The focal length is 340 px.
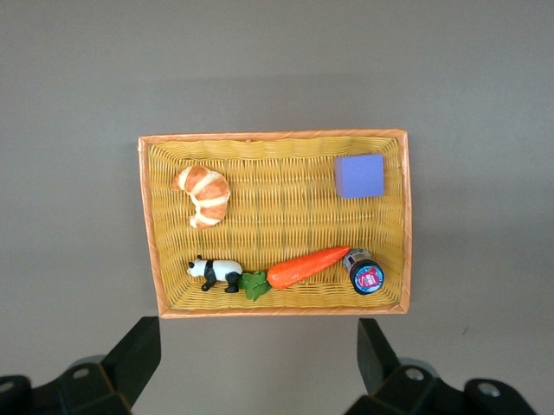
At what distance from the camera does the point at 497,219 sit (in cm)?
56.9

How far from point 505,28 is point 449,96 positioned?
0.13 metres

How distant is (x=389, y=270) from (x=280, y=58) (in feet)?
1.26

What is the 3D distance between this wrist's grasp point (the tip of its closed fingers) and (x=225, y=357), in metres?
0.49

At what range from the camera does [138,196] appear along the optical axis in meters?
0.56

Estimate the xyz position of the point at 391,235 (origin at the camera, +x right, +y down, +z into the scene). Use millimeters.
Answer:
(177, 39, 530)

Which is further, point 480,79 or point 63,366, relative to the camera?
point 63,366

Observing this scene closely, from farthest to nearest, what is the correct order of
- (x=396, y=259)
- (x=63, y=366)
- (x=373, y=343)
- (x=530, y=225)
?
(x=63, y=366), (x=530, y=225), (x=396, y=259), (x=373, y=343)

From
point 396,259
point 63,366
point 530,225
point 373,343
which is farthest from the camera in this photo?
point 63,366

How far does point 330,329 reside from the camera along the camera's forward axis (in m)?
0.60

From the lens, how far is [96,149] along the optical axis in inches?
21.78

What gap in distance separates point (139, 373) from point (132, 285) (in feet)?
1.66

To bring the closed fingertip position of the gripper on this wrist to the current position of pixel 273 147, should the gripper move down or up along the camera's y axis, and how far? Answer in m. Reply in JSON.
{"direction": "up", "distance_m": 0.160}

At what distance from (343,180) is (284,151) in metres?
0.10

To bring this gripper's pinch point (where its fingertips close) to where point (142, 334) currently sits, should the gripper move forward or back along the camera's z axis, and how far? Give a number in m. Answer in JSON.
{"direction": "back", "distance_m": 0.032}

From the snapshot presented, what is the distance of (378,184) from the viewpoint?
0.49 meters

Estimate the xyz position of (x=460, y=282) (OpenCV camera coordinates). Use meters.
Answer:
(0.317, 0.125, 0.585)

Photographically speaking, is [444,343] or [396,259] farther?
[444,343]

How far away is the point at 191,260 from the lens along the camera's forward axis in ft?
1.89

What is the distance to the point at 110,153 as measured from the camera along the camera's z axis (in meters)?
0.55

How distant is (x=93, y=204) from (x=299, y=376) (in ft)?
1.56

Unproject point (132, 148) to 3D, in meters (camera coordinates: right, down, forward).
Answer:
(-0.243, -0.104, 0.553)

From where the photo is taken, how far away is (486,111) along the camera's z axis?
54.3 centimetres

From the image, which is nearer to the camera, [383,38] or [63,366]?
[383,38]

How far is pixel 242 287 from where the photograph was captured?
0.55 m

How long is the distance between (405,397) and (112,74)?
602 millimetres

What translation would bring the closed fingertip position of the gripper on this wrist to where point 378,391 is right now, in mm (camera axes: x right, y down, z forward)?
(39, -11, -69)
